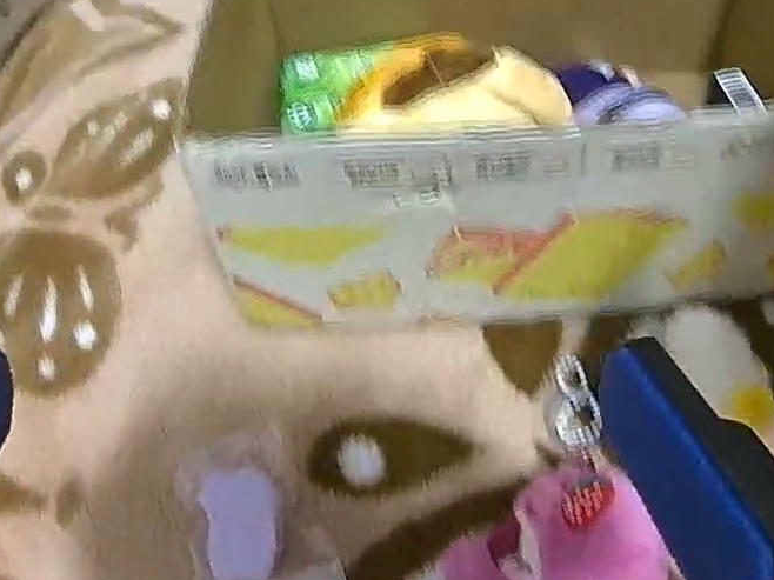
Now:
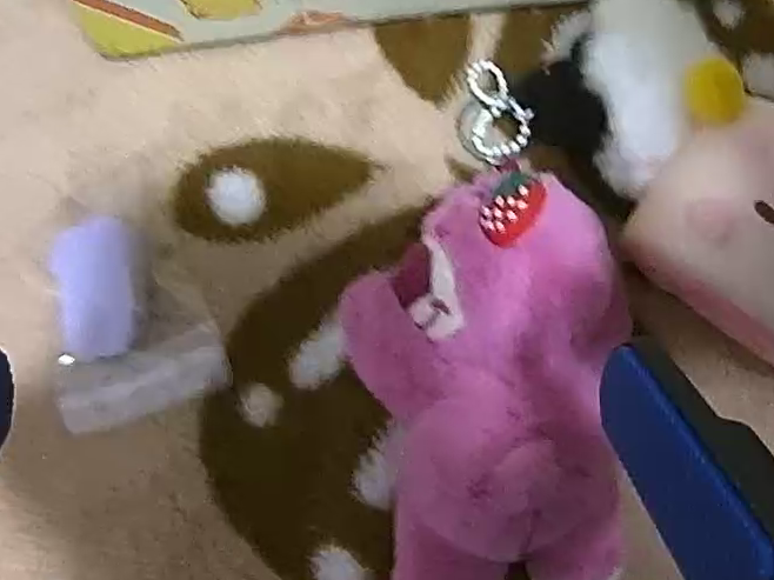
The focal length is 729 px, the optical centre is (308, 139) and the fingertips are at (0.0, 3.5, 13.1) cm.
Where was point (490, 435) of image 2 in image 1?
out of view
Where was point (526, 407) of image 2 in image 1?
out of view
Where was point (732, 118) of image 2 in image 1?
[763, 424]
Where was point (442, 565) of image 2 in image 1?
out of view
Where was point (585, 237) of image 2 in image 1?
[641, 524]
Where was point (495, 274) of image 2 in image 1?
[570, 547]
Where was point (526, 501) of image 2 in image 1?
out of view
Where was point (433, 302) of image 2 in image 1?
[518, 561]
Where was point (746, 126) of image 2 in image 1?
out of view
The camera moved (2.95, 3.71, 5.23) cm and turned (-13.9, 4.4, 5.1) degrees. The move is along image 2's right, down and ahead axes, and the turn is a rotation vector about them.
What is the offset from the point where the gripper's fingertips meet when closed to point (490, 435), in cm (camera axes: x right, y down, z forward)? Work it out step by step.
Match in image 1: out of view, so can't triangulate
Estimated depth ≈ 14.8 cm
Right of the camera ≈ 4.0 cm
Down from the camera ≈ 6.5 cm
From the fingertips = (right, down, depth) - fingertips = (4.0, 6.5, 14.8) - (0.0, 3.5, 13.1) = (4.0, 3.0, 1.7) cm
Between the fingers? no
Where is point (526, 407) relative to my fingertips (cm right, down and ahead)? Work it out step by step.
Match in image 1: out of view, so can't triangulate
Estimated depth ≈ 15.0 cm
Right of the camera ≈ 4.9 cm
Down from the camera ≈ 6.0 cm
From the fingertips = (right, down, depth) - fingertips = (4.9, 6.0, 15.0) - (0.0, 3.5, 13.1) = (4.9, 2.5, 1.9) cm
Between the fingers? no
